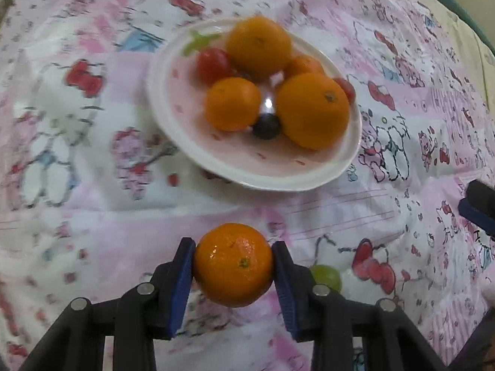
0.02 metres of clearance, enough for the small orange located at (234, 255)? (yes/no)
no
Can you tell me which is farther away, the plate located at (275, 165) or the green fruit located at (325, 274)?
the plate
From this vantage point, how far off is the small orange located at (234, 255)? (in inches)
3.9 inches
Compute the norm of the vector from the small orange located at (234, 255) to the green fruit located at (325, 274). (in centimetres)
8.9 centimetres
